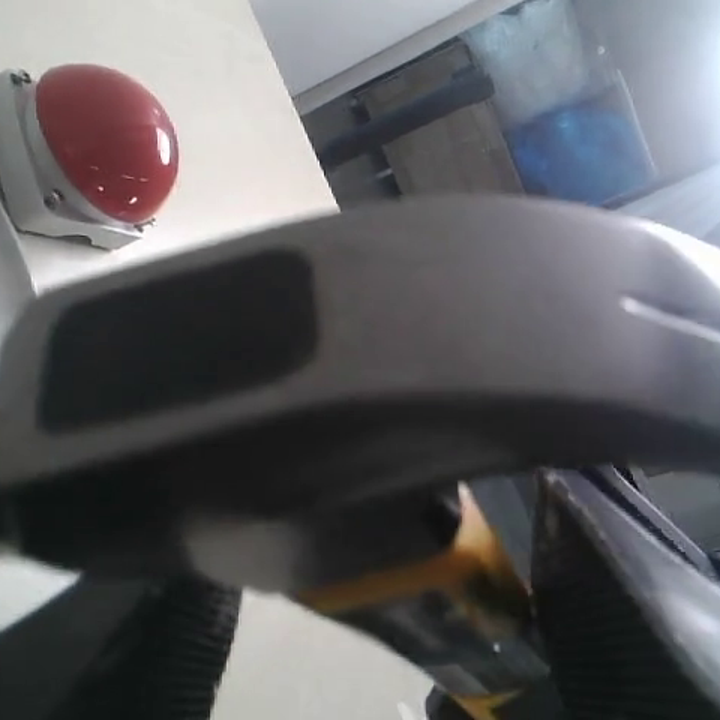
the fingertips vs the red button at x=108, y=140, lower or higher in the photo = lower
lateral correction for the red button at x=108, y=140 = left
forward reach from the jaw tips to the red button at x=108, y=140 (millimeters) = 283
